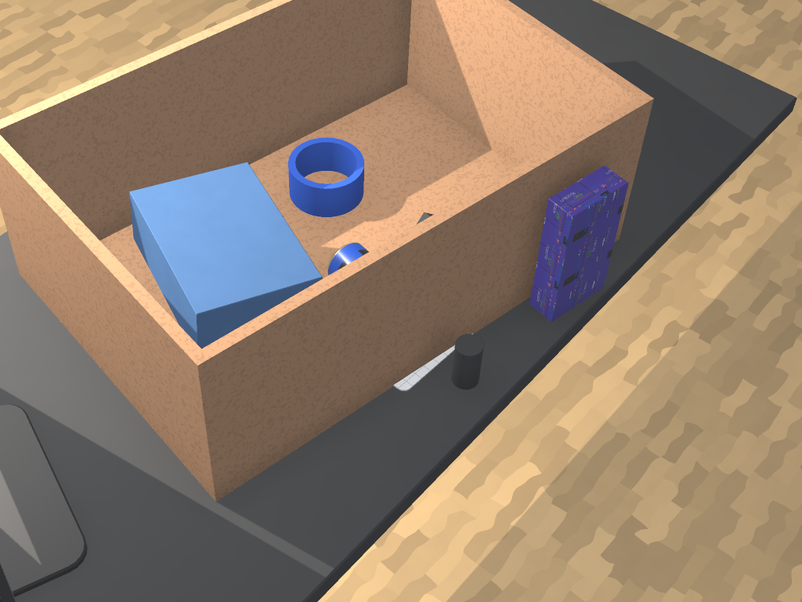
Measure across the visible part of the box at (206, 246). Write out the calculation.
Real size ≈ 15.4 cm
Opposite edges: (153, 277), (276, 206)
Size in pixels = √((276 - 153)² + (277 - 206)²) = 142 px
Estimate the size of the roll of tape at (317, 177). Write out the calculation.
Real size ≈ 9.0 cm
Opposite edges: (289, 177), (363, 177)
Size in pixels = 363 - 289 = 74 px
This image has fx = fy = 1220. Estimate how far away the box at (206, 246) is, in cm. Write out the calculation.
Depth = focal length · real size / size in pixels = 1220 · 15.4 / 142 = 132.3 cm
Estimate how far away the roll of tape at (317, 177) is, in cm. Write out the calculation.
Depth = focal length · real size / size in pixels = 1220 · 9.0 / 74 = 148.4 cm
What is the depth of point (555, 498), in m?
2.281
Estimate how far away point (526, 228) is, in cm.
132.6
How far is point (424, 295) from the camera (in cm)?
126.5
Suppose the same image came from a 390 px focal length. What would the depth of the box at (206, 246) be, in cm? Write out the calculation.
Depth = focal length · real size / size in pixels = 390 · 15.4 / 142 = 42.3 cm
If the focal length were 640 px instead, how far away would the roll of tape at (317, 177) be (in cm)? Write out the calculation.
Depth = focal length · real size / size in pixels = 640 · 9.0 / 74 = 77.8 cm
